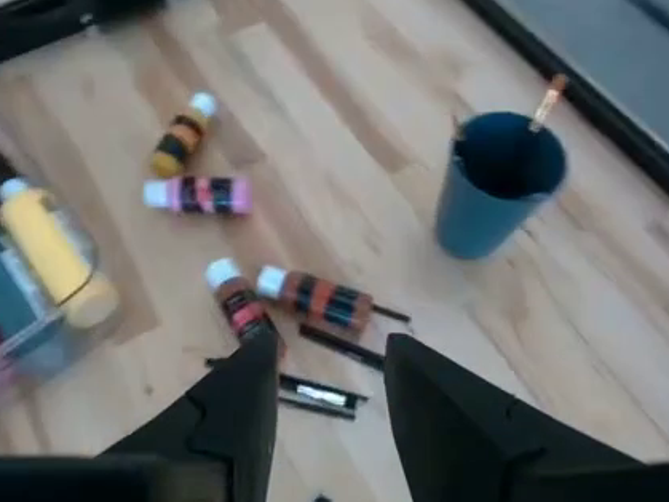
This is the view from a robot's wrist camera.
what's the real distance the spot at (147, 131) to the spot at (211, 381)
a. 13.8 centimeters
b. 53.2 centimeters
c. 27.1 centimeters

b

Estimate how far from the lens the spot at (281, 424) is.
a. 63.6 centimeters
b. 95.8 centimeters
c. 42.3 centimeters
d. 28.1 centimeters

c

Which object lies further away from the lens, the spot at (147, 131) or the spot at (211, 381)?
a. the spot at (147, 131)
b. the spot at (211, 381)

a

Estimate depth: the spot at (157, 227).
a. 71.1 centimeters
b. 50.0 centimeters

b

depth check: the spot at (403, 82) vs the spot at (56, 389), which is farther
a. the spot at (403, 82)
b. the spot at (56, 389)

a

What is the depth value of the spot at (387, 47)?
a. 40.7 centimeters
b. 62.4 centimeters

b

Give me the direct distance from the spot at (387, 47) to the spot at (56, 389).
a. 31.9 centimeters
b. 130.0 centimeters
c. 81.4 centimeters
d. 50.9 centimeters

d

